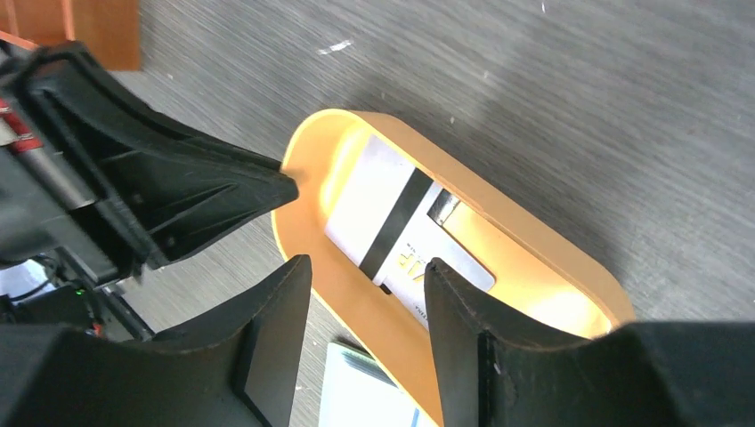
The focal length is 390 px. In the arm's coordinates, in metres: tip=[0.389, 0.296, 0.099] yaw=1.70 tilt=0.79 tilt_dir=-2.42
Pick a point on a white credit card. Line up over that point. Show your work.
White credit card: pixel (384, 230)
Going straight down, the gripper lands at: (430, 224)
Offset right in the image ~ -0.028 m
Offset up in the image ~ -0.007 m
Image right, in the arm's axes = (cos(yaw), sin(yaw)) = (cos(1.70), sin(1.70)) = (-0.129, 0.992)
Image up, in the arm's axes = (-sin(yaw), cos(yaw)) = (-0.992, -0.129)
Move = offset right * image right + offset up * image up = -0.028 * (-0.129, 0.992) + (-0.007) * (-0.992, -0.129) = (0.011, -0.027) m
Goal = tip + move = (0.389, 0.296) + (0.011, -0.027) = (0.400, 0.269) m
Distance to move = sqrt(0.011**2 + (-0.027)**2) = 0.029 m
Lined up before moving (within 0.02 m)? 0.029 >= 0.02, so no
